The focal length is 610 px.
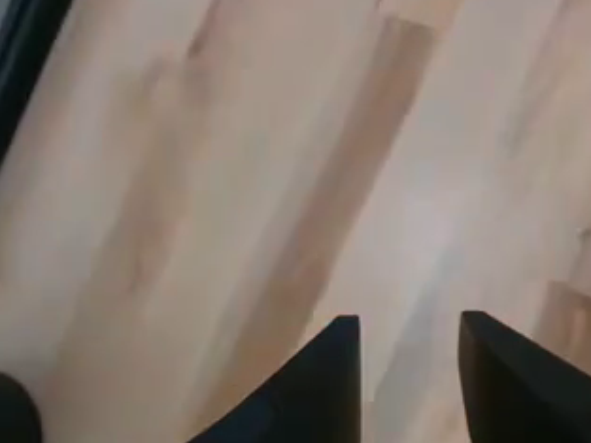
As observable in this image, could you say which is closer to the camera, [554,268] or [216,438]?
[216,438]

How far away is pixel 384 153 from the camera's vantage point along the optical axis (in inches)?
11.44

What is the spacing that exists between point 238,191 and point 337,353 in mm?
240

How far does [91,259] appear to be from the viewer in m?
0.355

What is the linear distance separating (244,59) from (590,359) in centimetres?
22.4

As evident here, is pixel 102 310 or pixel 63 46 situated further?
pixel 63 46

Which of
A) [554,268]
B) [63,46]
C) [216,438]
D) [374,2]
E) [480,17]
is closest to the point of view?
[216,438]

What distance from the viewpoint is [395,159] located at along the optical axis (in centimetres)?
28.8

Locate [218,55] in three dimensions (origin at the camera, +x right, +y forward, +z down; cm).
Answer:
(-4.1, 33.6, -8.9)

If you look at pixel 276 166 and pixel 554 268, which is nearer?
pixel 554 268

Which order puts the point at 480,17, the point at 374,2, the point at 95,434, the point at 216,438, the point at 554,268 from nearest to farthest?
the point at 216,438 < the point at 554,268 < the point at 480,17 < the point at 374,2 < the point at 95,434

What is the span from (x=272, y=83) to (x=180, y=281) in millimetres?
115

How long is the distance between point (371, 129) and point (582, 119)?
0.315ft

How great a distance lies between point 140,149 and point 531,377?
0.304m

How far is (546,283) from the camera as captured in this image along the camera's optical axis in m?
0.253

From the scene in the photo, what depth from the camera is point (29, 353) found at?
0.366 m

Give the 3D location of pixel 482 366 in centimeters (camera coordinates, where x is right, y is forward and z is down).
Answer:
(2.7, 8.6, 2.1)

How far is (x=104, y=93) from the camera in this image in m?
0.366

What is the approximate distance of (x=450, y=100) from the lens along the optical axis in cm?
28.0

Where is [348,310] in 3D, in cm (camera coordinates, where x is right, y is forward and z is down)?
(2.6, 28.9, 4.2)

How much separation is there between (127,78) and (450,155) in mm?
193

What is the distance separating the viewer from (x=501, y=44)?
273 mm

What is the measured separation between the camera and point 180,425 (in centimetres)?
31.9
